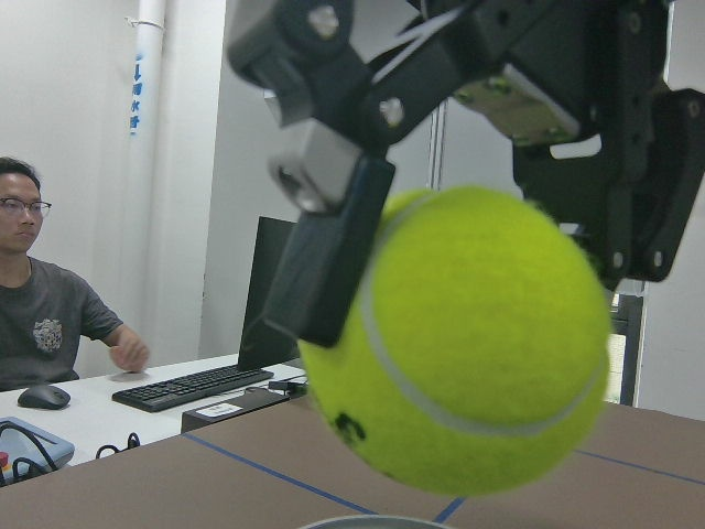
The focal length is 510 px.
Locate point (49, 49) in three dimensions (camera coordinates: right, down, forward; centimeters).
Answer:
(-131.3, -94.2, 220.0)

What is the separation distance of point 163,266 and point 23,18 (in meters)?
1.180

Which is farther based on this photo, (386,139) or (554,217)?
(554,217)

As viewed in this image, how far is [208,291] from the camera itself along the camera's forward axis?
7.806 ft

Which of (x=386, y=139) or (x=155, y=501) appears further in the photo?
(x=155, y=501)

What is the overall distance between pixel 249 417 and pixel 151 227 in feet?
6.079

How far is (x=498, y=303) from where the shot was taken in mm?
101

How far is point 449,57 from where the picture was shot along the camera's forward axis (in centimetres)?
10.9

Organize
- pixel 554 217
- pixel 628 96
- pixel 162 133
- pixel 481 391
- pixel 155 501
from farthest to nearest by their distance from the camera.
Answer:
pixel 162 133, pixel 155 501, pixel 554 217, pixel 628 96, pixel 481 391

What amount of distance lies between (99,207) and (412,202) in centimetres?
264.8

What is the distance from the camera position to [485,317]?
3.94 inches

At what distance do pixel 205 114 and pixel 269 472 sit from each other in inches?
80.59

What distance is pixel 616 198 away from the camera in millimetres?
139

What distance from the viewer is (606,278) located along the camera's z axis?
14.5 centimetres

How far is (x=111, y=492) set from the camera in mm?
576

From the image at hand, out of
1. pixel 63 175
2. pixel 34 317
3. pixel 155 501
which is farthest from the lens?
pixel 63 175

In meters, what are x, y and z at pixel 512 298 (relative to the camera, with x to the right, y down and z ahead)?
(0.032, 0.006, 0.103)

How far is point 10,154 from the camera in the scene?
2103mm

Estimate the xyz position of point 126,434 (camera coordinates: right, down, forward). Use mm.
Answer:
(-442, 328, 997)

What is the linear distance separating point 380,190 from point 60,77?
2.635 metres

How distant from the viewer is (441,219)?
107 mm

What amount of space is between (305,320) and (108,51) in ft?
9.157

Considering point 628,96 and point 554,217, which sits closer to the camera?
point 628,96
